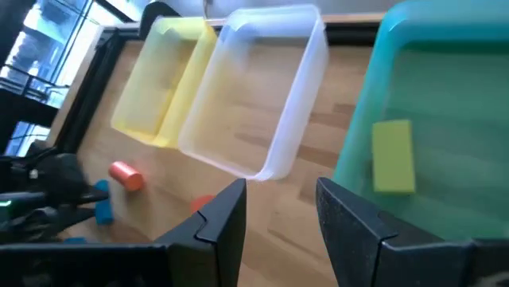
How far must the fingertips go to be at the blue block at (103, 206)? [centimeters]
Approximately 43.7 cm
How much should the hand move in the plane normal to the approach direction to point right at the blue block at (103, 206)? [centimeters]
Left by 27.6 cm, down by 19.6 cm
